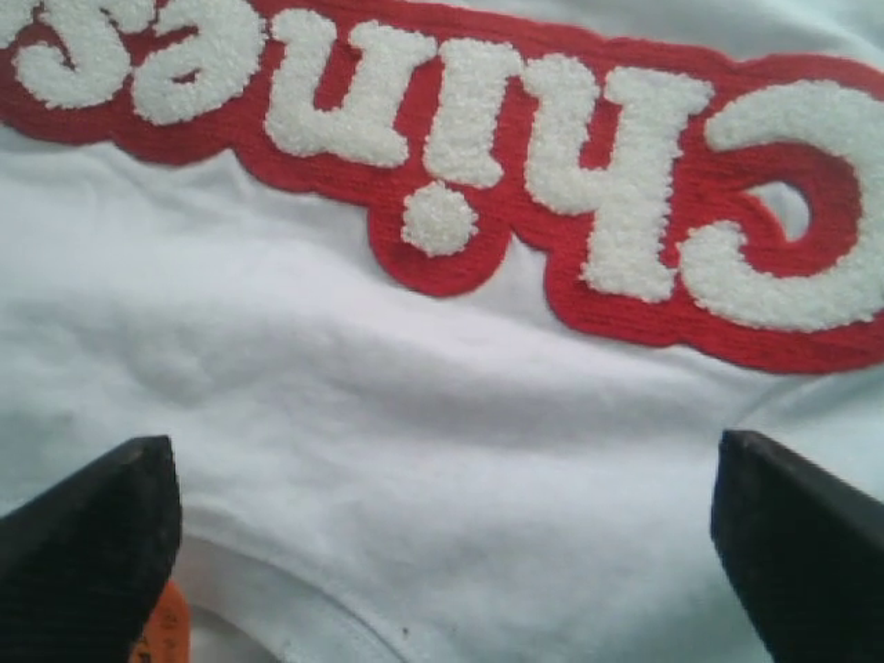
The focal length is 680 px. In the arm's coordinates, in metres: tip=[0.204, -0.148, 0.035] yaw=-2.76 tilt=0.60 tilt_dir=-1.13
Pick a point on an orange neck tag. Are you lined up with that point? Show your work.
Orange neck tag: pixel (165, 627)
Going straight down, the gripper lands at: (454, 478)
Offset right in the picture ≈ -0.060 m
Offset up in the picture ≈ -0.030 m
Picture right, in the arm's axes = (cos(yaw), sin(yaw)) = (cos(-2.76), sin(-2.76)) = (-0.928, -0.372)
Picture up, in the arm's axes = (-sin(yaw), cos(yaw)) = (0.372, -0.928)
Move = offset right × picture right + offset up × picture up = -0.060 × (-0.928, -0.372) + (-0.030) × (0.372, -0.928) = (0.045, 0.050) m
New position = tip + move = (0.204, -0.148) + (0.045, 0.050) = (0.249, -0.098) m
Distance to move = √(0.045² + 0.050²) = 0.067 m
Lined up (within 0.02 m)? 0.067 ≥ 0.02, so no
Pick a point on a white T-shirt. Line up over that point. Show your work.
White T-shirt: pixel (413, 401)
Going straight down, the gripper lands at: (454, 478)
Offset right in the picture ≈ -0.010 m
Offset up in the picture ≈ 0.018 m
Picture right, in the arm's axes = (cos(yaw), sin(yaw)) = (cos(-2.76), sin(-2.76)) = (-0.928, -0.372)
Picture up, in the arm's axes = (-sin(yaw), cos(yaw)) = (0.372, -0.928)
Move = offset right × picture right + offset up × picture up = -0.010 × (-0.928, -0.372) + 0.018 × (0.372, -0.928) = (0.016, -0.013) m
New position = tip + move = (0.204, -0.148) + (0.016, -0.013) = (0.220, -0.161) m
Distance to move = √(0.016² + (-0.013)²) = 0.021 m
Lined up before the move (within 0.02 m)? 0.021 ≥ 0.02, so no
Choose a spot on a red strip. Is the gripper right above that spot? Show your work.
Red strip: pixel (486, 228)
Going straight down, the gripper lands at: (454, 478)
Offset right in the picture ≈ 0.009 m
Offset up in the picture ≈ 0.065 m
Picture right, in the arm's axes = (cos(yaw), sin(yaw)) = (cos(-2.76), sin(-2.76)) = (-0.928, -0.372)
Picture up, in the arm's axes = (-sin(yaw), cos(yaw)) = (0.372, -0.928)
Move = offset right × picture right + offset up × picture up = 0.009 × (-0.928, -0.372) + 0.065 × (0.372, -0.928) = (0.016, -0.064) m
New position = tip + move = (0.204, -0.148) + (0.016, -0.064) = (0.220, -0.212) m
Distance to move = √(0.016² + (-0.064)²) = 0.066 m
Lined up (within 0.02 m)? 0.066 ≥ 0.02, so no
